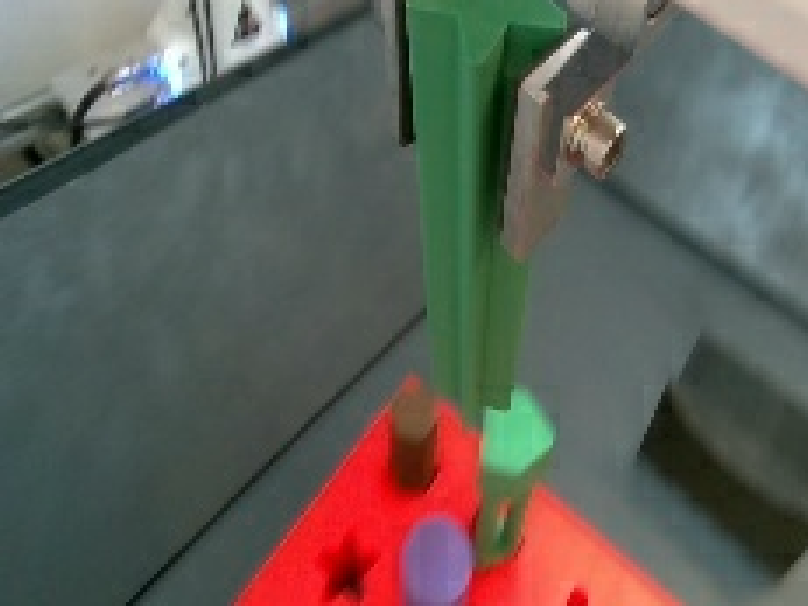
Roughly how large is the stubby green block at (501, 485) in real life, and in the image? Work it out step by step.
Physical span ≈ 9.9 cm
Edge pixels: (476, 560), (531, 397)
Span in pixels = √((531 - 476)² + (560 - 397)²) = 172 px
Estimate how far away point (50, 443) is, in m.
0.353
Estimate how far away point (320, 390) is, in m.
0.463
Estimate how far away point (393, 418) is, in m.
0.351
